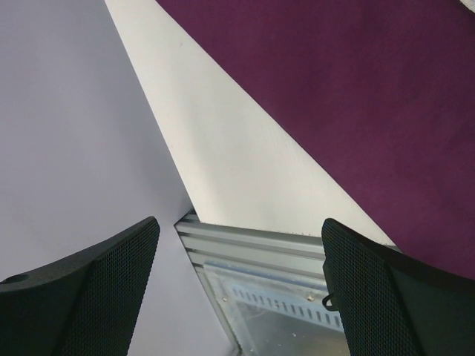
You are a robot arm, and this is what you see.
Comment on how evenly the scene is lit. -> Uneven; the lower corners are much darker.
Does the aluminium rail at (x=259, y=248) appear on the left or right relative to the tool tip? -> right
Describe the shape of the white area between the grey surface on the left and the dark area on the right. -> It is a wedge that widens toward the bottom of the photo.
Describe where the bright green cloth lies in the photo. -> It's dark purple, not green, at upper right.
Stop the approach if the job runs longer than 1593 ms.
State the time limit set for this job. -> 1593 ms
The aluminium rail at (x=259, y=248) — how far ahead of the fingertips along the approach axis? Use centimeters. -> 7.9 centimetres
